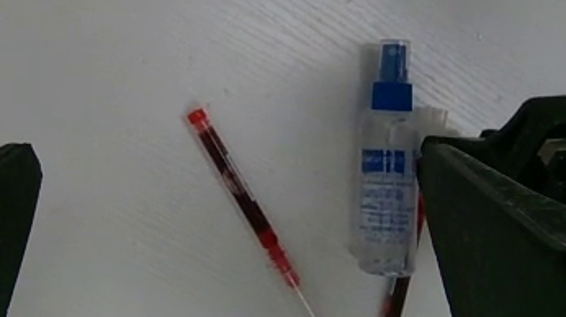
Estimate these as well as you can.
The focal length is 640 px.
Query: If the bottle @ 385,218 were slid sideways to the nearer side edge of the photo, which edge would it reach, right or left?
Result: Right
Query: To extend this photo's scene beyond the gripper, continuing away from the bottle @ 385,218, should I add canvas on the left or right edge?
Result: Left
Query: Is the blue spray cap @ 391,90 closer to the image's left edge than to its right edge?
Result: No
Query: Printing this photo line by line beginning at the top, would the bottle @ 385,218 start printing later than the blue spray cap @ 391,90?
Result: Yes
